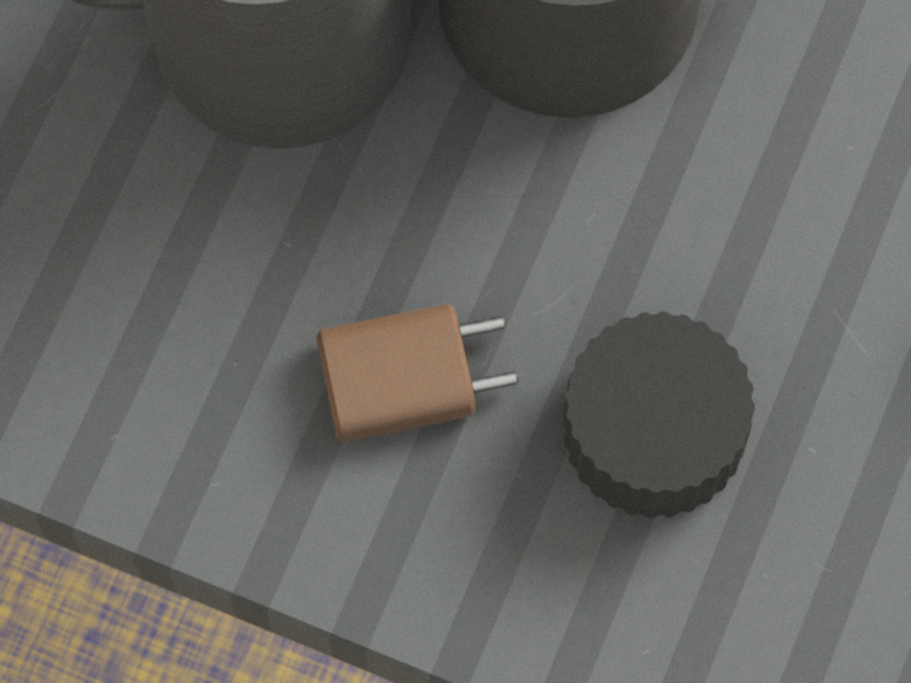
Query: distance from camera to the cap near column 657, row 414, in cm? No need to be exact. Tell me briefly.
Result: Roughly 93 centimeters.
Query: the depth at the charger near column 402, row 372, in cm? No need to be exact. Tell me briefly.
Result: Close to 95 centimeters.
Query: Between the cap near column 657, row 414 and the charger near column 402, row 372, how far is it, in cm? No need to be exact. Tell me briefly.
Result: About 8 centimeters.
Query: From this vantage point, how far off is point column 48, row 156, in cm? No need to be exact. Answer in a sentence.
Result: The camera is 100 centimeters from point column 48, row 156.
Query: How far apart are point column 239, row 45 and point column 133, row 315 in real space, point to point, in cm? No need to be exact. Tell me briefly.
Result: Best guess: 11 centimeters.
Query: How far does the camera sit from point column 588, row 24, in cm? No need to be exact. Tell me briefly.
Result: Approximately 93 centimeters.
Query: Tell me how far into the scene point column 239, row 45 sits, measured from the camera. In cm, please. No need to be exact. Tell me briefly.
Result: 92 centimeters, roughly.
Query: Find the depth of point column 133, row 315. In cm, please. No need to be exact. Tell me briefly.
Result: 98 centimeters.
